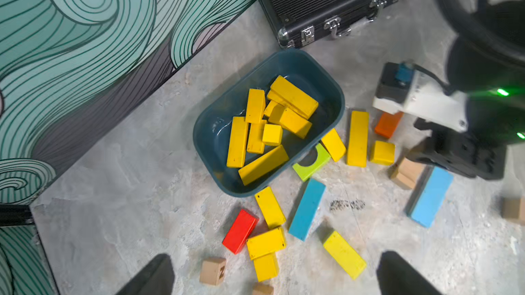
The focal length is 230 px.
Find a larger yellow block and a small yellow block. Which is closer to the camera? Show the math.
Larger yellow block: pixel (357, 150), depth ≈ 38.2 cm
Small yellow block: pixel (238, 126), depth ≈ 42.7 cm
Depths: 38.2 < 42.7
Closer to the camera: larger yellow block
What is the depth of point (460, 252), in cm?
33.1
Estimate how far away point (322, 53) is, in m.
0.461
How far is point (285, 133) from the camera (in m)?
0.422
